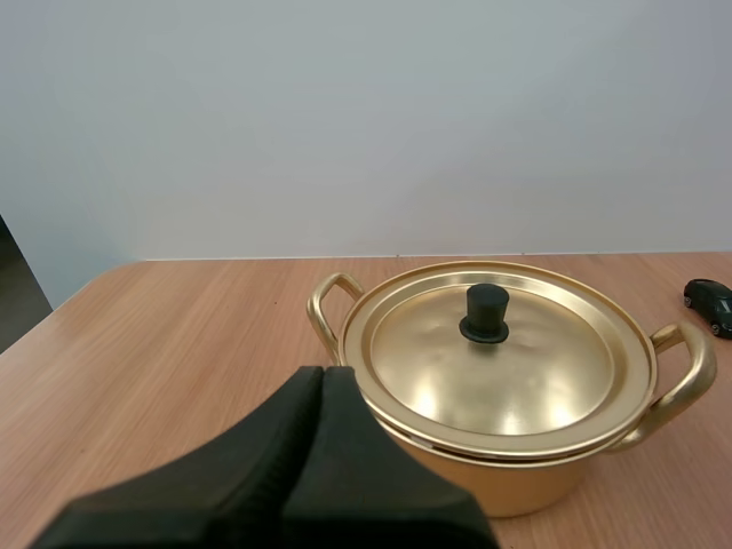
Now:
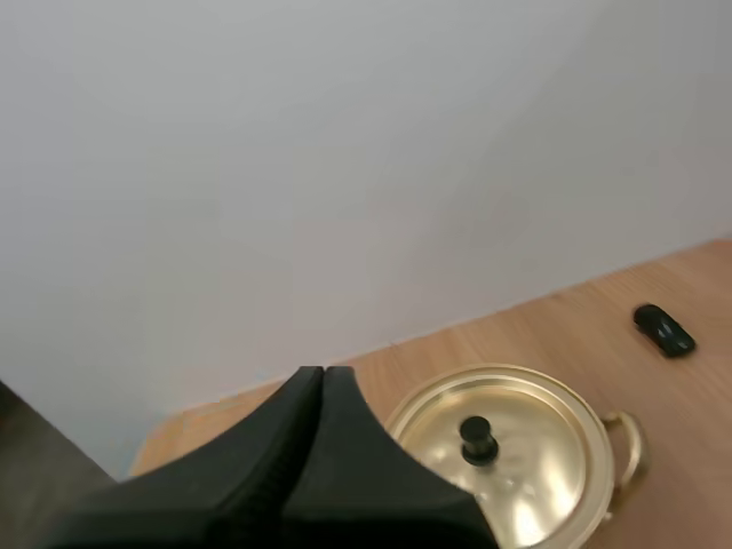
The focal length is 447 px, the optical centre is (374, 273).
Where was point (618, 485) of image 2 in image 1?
[657, 400]
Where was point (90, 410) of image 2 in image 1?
[51, 224]
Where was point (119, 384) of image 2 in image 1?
[90, 204]
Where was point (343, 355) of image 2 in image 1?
[340, 251]
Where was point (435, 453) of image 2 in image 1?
[425, 324]
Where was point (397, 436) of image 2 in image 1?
[383, 298]
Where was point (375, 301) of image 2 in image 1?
[395, 196]
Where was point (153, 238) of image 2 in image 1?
[175, 30]
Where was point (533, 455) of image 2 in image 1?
[549, 352]
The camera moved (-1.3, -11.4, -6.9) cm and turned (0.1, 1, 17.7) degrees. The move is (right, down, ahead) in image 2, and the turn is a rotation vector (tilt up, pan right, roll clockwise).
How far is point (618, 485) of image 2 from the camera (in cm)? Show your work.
Same point in image 1: (657, 400)
Lens distortion: small
Corrected for the turn = (657, 400) rotated by (-0.1, -1, -17.7) degrees = (671, 310)
Parallax in y = 310 - 485 = -175 px
Pixels from centre = 310 - 273 = 37 px
Depth = (focal length · move down - pixels from centre · move ahead) / parallax = (447 · (-11.4) - 37 · (-6.9)) / (-175) = (-5095.8 - (-255.3)) / (-175) = -4840.5 / (-175) = 27.7 cm
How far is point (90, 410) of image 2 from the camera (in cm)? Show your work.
Same point in image 1: (51, 224)
Lens distortion: small
Corrected for the turn = (51, 224) rotated by (-0.1, -1, -17.7) degrees = (40, 327)
Parallax in y = 327 - 410 = -83 px
Pixels from centre = 327 - 273 = 54 px
Depth = (focal length · move down - pixels from centre · move ahead) / parallax = (447 · (-11.4) - 54 · (-6.9)) / (-83) = (-5095.8 - (-372.6)) / (-83) = -4723.2 / (-83) = 56.9 cm
